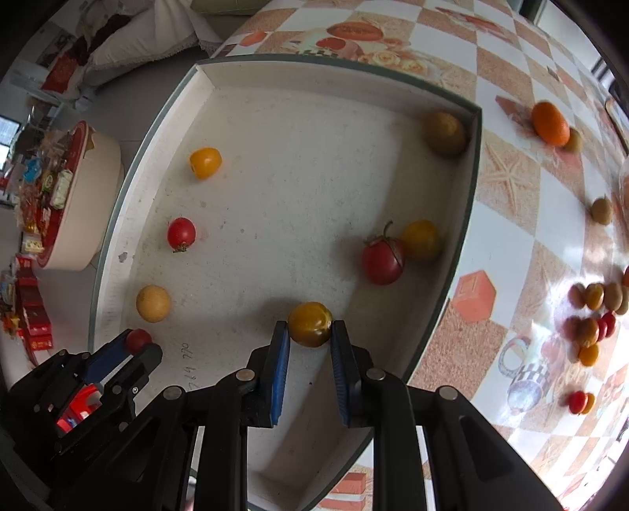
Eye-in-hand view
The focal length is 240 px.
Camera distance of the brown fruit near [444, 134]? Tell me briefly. The camera is 102 mm from the brown fruit near [444, 134].
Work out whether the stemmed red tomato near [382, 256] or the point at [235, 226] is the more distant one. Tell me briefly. Farther: the point at [235, 226]
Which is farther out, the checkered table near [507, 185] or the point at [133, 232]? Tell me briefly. Looks like the point at [133, 232].
